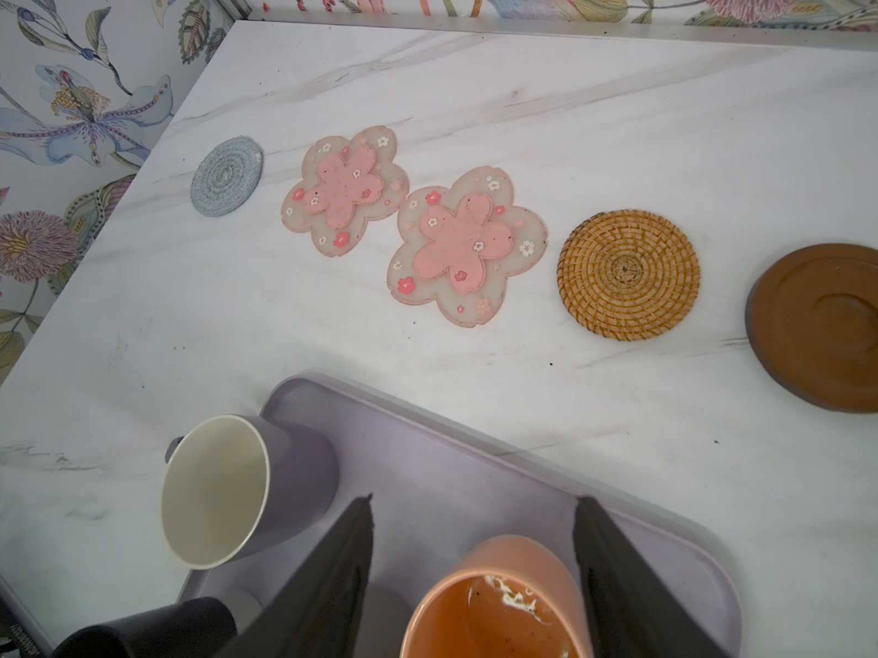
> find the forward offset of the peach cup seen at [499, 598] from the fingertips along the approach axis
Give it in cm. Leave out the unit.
8.0
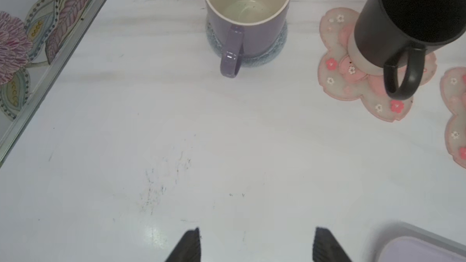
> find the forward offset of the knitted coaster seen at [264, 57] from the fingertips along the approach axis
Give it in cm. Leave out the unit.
24.6
